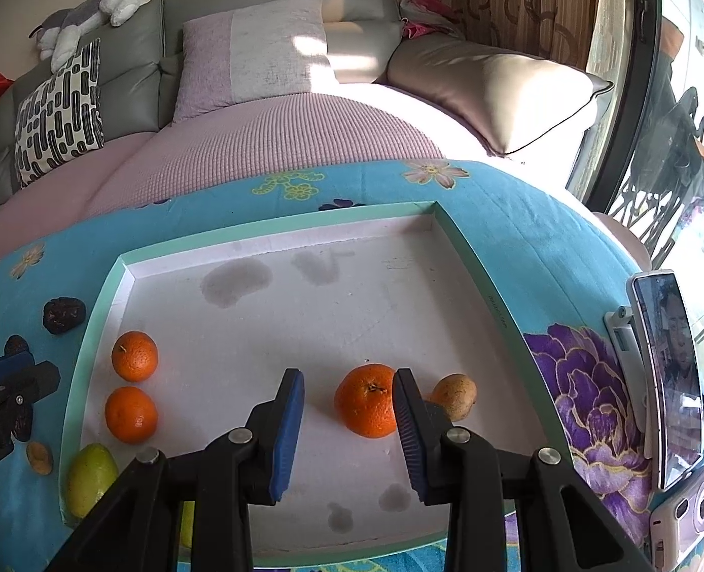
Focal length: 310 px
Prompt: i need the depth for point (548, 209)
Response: 30.0 cm

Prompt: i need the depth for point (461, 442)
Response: 7.1 cm

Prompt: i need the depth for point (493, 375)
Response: 17.7 cm

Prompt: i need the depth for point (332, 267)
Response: 24.3 cm

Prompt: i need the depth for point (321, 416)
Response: 16.5 cm

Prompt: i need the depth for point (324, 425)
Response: 16.1 cm

